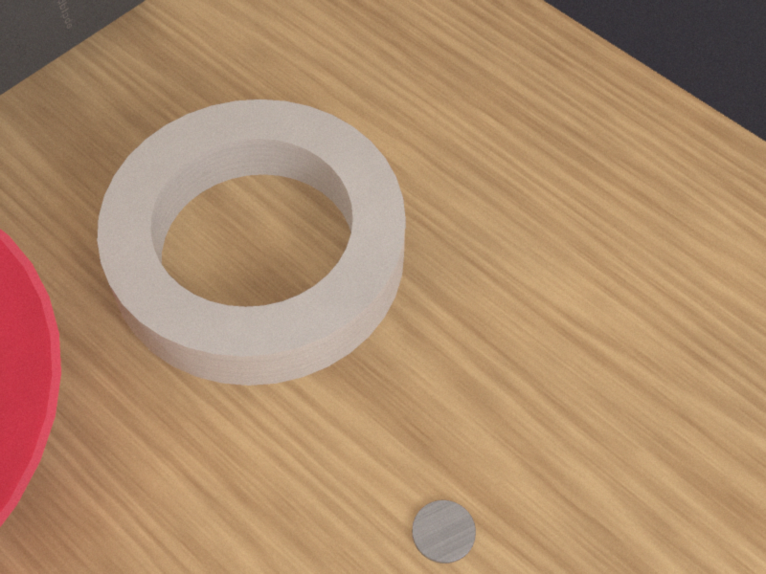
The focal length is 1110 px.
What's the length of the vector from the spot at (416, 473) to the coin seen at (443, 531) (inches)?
about 0.9 inches
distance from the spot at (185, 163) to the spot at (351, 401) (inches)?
about 4.5 inches
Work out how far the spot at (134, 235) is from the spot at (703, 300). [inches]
about 8.6 inches
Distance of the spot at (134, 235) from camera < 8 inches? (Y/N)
N
